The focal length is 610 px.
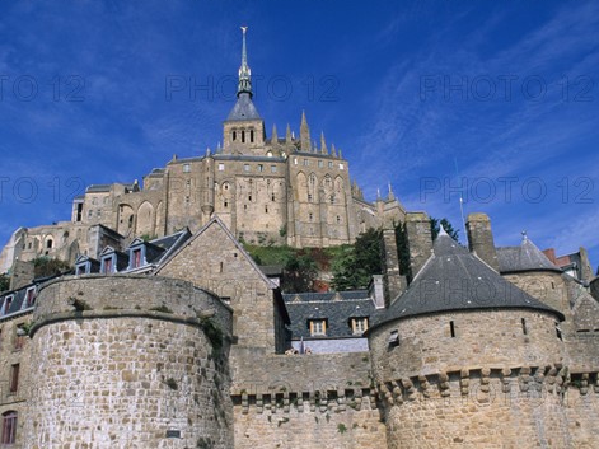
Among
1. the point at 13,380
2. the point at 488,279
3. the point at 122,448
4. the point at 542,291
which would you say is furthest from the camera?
the point at 13,380

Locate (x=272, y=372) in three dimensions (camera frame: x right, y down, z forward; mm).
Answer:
(-859, 4747, 19743)

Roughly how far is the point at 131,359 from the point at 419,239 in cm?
1042

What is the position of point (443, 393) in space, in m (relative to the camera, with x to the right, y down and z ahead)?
(3.91, 4.60, 16.77)

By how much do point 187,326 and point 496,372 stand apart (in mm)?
8609

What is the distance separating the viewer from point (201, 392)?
57.4 ft

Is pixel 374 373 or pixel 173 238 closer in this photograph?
pixel 374 373

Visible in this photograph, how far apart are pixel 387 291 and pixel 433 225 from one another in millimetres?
34473

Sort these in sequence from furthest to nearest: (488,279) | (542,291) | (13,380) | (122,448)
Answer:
(13,380)
(542,291)
(488,279)
(122,448)

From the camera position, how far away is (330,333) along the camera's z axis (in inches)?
1187

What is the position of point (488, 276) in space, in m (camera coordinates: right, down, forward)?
(5.64, 1.56, 18.38)

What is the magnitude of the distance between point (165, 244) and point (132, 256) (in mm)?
3076

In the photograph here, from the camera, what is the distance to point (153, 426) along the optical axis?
15909mm

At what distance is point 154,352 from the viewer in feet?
54.4

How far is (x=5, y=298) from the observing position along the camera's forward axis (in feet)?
111

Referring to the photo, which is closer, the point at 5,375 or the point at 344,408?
the point at 344,408

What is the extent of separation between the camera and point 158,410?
16.1 metres

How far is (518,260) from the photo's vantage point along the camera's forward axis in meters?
26.1

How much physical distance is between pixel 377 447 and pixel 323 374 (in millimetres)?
2709

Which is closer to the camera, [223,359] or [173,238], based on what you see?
[223,359]

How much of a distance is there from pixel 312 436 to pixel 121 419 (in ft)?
20.9

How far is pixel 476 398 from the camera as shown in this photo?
653 inches

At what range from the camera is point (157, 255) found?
94.2ft
